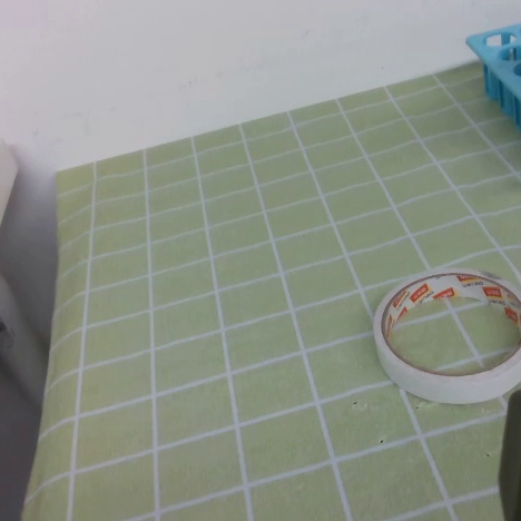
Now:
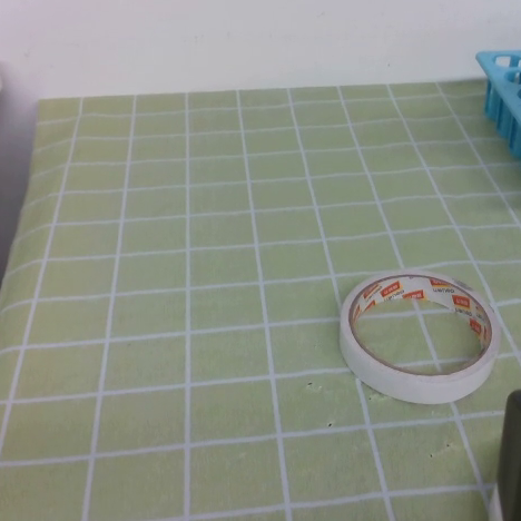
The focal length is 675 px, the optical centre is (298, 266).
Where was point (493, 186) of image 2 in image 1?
[507, 167]
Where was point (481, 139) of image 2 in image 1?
[487, 122]
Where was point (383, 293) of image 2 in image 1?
[413, 298]
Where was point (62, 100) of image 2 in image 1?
[77, 168]
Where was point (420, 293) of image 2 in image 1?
[450, 291]
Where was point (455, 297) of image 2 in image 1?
[486, 289]
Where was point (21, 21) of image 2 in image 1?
[23, 103]
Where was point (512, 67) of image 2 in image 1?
[504, 44]
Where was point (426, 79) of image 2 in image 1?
[422, 73]
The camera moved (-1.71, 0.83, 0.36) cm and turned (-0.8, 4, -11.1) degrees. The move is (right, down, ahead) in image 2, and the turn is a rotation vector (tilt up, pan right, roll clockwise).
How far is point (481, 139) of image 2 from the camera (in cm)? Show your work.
Match in image 1: (487, 122)
Lens distortion: small
With the camera's turn undone = (487, 122) rotated by (0.8, -4, 11.1) degrees = (462, 149)
Shift in x = 462 - 481 = -19 px
Pixels from centre = 462 - 298 = 164 px
Depth = (focal length · move right - pixels from centre · move ahead) / shift = (675 · (-1.71) - 164 · 0.36) / (-19) = (-1154.25 - 59.04) / (-19) = -1213.29 / (-19) = 63.9 cm
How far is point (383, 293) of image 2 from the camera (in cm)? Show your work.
Match in image 1: (413, 298)
Lens distortion: small
With the camera's turn undone = (413, 298) rotated by (0.8, -4, 11.1) degrees = (358, 305)
Shift in x = 358 - 383 = -25 px
Pixels from centre = 358 - 298 = 60 px
Depth = (focal length · move right - pixels from centre · move ahead) / shift = (675 · (-1.71) - 60 · 0.36) / (-25) = (-1154.25 - 21.6) / (-25) = -1175.85 / (-25) = 47.0 cm
